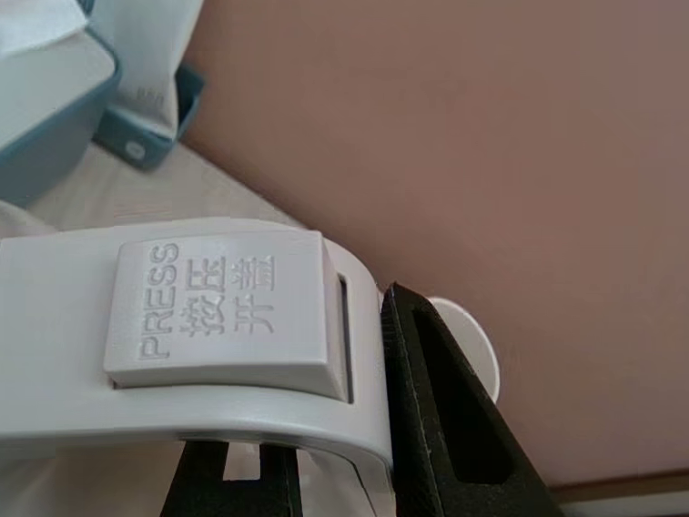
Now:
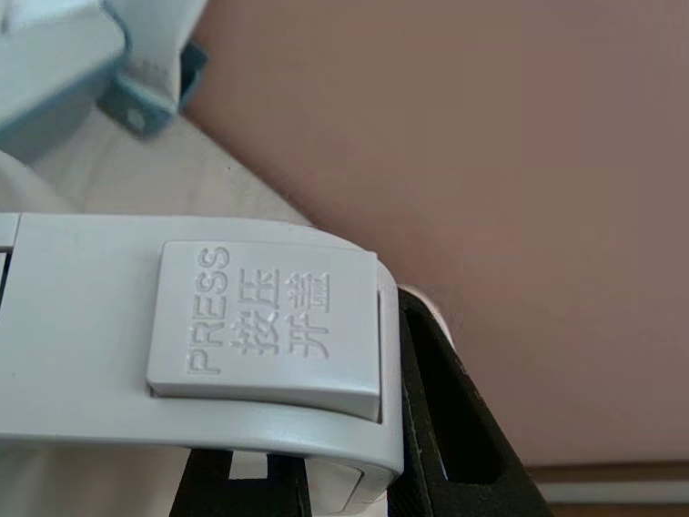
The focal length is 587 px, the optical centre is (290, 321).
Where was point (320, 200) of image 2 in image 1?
[334, 218]
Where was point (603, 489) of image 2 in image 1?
[670, 497]
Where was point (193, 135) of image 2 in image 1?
[196, 164]
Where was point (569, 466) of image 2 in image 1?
[628, 475]
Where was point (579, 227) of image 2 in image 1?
[613, 214]
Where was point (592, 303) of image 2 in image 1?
[636, 296]
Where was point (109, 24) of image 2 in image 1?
[98, 50]
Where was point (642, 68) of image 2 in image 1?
[666, 32]
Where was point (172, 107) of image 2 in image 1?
[172, 136]
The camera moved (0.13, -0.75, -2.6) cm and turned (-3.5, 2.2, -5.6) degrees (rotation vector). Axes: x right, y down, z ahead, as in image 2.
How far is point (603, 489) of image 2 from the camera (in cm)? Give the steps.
Match in image 1: (670, 497)
Lens distortion: small
Corrected for the turn = (670, 497) rotated by (3.5, -2.2, 5.6) degrees = (616, 489)
Disparity in x = 616 − 603 = 13 px
Pixels from centre = 616 − 290 = 326 px
Depth = (focal length × move right − pixels from centre × move ahead) / disparity = (587 × 0.13 − 326 × (-2.6)) / 13 = (76.31 − (-847.6)) / 13 = 923.91 / 13 = 71.1 cm
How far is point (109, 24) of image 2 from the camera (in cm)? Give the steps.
Match in image 1: (98, 50)
Lens distortion: small
Corrected for the turn = (98, 50) rotated by (3.5, -2.2, 5.6) degrees = (97, -18)
Disparity in y = -18 − 24 = -42 px
Pixels from centre = -18 − 321 = -339 px
Depth = (focal length × move down − pixels from centre × move ahead) / disparity = (587 × (-0.75) − (-339) × (-2.6)) / (-42) = (-440.25 − 881.4) / (-42) = -1321.65 / (-42) = 31.5 cm
